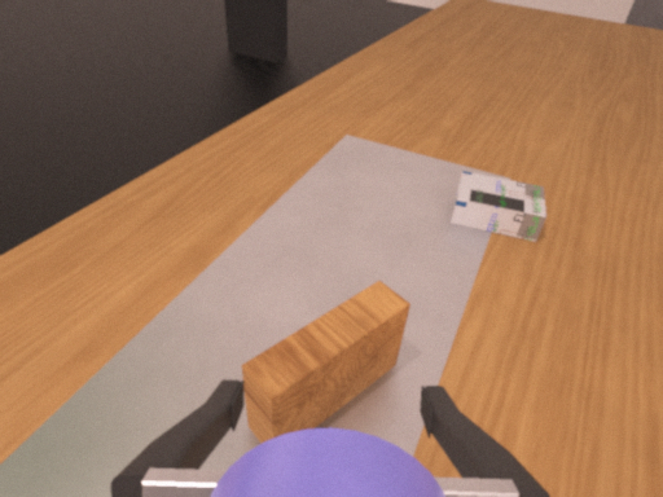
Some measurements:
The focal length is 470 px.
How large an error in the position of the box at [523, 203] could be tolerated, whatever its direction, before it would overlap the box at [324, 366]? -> 17.6cm
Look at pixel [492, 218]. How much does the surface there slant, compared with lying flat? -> 90°
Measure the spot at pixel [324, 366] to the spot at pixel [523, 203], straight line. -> 28.4cm
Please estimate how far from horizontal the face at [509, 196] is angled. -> 0°
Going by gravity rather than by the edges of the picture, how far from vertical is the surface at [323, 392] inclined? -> 0°
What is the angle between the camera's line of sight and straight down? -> 50°
